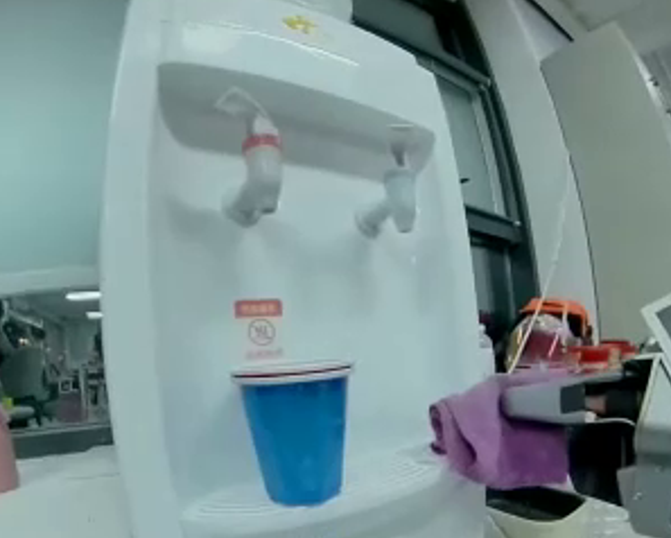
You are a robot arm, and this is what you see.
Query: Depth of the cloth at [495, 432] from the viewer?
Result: Somewhere near 9.4 inches.
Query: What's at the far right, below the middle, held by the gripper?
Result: It is a purple cloth.
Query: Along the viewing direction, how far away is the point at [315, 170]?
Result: 11.4 inches or so.
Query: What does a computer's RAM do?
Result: It temporarily holds the data and programs the computer is currently using.
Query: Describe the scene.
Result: A white water dispenser with two taps stands indoors, with a blue cup on its drip tray. On the right, a gripper holds a purple cloth near the dispenser. Behind it are a window frame and some cluttered items, including something orange.
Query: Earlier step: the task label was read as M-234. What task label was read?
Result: M-234
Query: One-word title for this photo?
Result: Dispenser
